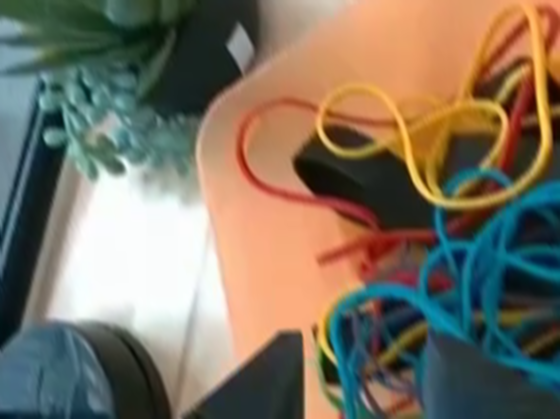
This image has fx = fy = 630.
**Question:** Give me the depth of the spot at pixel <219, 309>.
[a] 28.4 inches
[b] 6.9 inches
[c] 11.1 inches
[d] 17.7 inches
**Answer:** c

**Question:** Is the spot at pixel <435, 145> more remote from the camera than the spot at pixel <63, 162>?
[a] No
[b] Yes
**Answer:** a

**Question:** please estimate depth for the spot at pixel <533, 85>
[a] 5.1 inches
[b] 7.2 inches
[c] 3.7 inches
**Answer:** b

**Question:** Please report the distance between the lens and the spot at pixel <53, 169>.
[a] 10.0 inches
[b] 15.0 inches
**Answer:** b

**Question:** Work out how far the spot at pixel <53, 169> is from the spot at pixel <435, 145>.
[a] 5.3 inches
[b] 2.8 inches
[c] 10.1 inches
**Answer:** c

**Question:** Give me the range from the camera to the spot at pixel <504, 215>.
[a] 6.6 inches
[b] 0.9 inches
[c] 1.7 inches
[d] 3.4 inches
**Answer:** a

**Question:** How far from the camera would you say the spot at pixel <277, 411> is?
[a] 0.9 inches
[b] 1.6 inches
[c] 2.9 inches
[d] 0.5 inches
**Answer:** c

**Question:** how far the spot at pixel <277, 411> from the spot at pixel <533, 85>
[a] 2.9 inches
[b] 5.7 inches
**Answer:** b

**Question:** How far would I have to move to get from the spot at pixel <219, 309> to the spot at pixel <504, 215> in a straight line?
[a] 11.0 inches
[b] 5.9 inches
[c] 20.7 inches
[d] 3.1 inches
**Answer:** b

